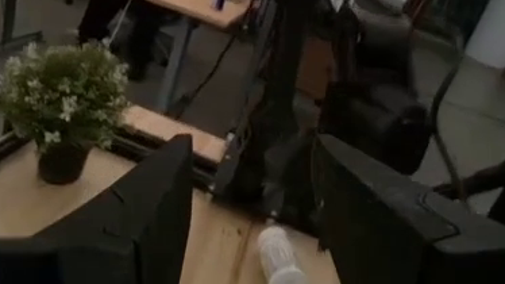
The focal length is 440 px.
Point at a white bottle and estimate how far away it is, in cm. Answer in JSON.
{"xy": [285, 275], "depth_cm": 55.8}
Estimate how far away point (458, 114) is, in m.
4.31
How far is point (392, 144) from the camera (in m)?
0.41
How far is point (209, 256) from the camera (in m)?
0.62
